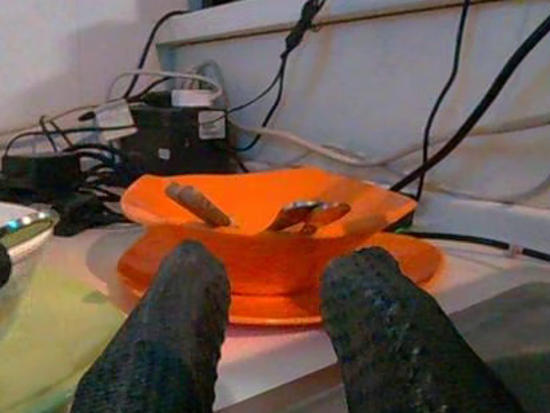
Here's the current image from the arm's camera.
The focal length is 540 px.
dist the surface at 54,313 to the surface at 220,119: 41.8 cm
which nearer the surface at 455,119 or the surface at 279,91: The surface at 455,119
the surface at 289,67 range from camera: 61.5 cm
